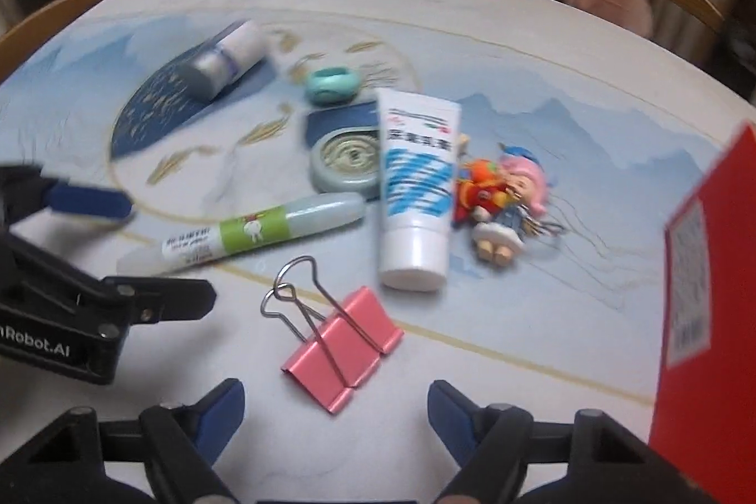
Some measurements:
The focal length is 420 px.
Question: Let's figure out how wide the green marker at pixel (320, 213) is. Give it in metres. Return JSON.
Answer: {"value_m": 0.018}

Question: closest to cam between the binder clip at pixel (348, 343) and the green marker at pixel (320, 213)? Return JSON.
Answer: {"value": "binder clip"}

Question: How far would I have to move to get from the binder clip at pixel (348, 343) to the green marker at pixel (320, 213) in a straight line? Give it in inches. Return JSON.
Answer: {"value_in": 2.9}

